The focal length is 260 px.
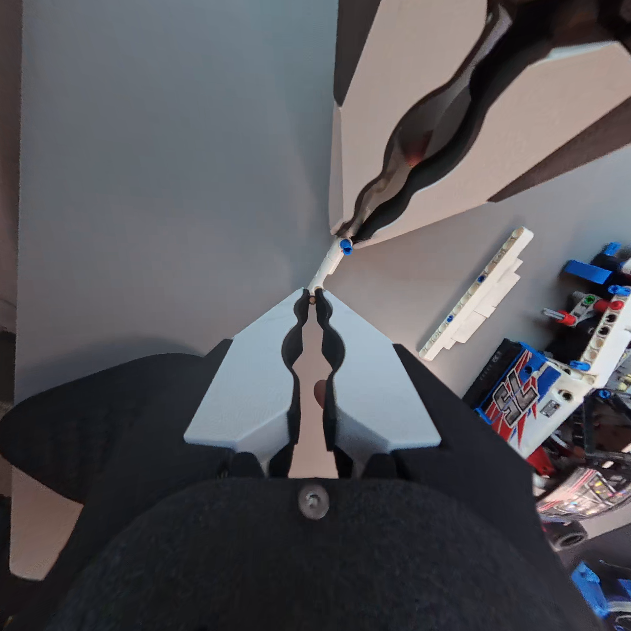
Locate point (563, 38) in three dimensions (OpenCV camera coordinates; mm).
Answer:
(58, -65, 62)

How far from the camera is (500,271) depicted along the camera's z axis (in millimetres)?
165

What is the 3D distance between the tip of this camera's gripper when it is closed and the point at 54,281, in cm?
15.3

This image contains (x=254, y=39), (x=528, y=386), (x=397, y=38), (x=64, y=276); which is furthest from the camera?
(x=528, y=386)

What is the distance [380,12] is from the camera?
0.064m

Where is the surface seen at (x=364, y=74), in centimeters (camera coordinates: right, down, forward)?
(1.4, -6.8, 7.5)

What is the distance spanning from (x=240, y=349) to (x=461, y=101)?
154mm

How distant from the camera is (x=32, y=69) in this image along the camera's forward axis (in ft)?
0.370

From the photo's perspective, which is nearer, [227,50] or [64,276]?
[227,50]

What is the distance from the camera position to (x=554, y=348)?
20.2 cm

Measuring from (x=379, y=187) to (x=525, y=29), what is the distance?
7.6 cm

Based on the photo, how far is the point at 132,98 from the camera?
12.0cm

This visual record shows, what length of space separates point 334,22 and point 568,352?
243 millimetres

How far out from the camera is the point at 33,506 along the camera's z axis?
0.252 m

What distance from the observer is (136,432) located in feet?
0.214

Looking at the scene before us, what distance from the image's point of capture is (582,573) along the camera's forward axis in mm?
370

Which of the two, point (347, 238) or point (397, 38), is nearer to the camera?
point (397, 38)

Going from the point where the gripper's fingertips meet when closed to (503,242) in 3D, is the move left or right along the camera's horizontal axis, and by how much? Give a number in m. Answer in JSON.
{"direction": "right", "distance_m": 0.117}

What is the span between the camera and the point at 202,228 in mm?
148

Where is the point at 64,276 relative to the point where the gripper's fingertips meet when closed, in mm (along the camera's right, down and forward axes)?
(-146, -8, 2)

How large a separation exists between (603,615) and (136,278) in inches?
25.49

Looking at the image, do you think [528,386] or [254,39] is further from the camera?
[528,386]

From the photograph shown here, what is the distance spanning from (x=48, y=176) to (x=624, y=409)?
0.341 meters

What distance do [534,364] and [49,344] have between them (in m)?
0.329

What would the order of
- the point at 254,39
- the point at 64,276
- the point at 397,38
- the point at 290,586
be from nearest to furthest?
the point at 290,586, the point at 397,38, the point at 254,39, the point at 64,276

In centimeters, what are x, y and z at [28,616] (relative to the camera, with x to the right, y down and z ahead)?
(-4.4, 4.6, 4.0)

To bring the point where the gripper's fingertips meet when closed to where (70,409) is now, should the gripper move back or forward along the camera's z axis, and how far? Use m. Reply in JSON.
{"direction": "forward", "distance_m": 0.025}
